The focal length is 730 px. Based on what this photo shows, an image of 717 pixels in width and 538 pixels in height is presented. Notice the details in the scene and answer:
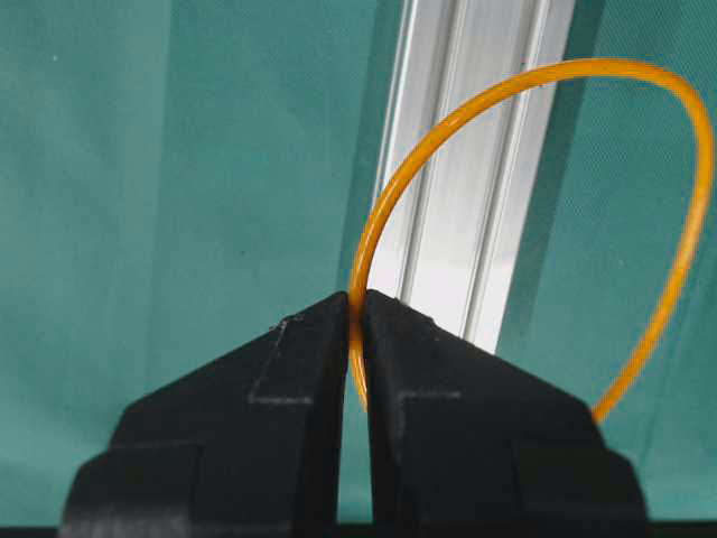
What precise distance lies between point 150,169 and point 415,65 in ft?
0.387

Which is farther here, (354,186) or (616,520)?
(354,186)

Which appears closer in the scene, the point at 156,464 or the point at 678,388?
the point at 156,464

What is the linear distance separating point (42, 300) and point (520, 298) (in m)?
0.217

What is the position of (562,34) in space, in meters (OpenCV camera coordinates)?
(0.079, -0.092, 0.273)

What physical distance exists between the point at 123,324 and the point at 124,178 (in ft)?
0.220

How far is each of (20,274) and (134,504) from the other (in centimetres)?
27.8

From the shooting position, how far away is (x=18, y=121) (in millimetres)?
293

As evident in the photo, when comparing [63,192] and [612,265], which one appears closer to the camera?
[63,192]

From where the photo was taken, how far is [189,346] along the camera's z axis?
335 mm

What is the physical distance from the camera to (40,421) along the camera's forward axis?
341 millimetres

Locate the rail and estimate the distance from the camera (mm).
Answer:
[471, 223], 294 mm

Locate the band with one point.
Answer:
[387,207]

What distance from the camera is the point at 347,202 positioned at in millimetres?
317

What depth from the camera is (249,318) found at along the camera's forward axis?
33.3 centimetres

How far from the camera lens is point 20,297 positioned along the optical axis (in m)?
0.319

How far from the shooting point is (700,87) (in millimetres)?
313

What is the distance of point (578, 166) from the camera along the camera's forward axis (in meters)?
0.321

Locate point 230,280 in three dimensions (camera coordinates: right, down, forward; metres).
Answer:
(-0.055, 0.000, 0.325)
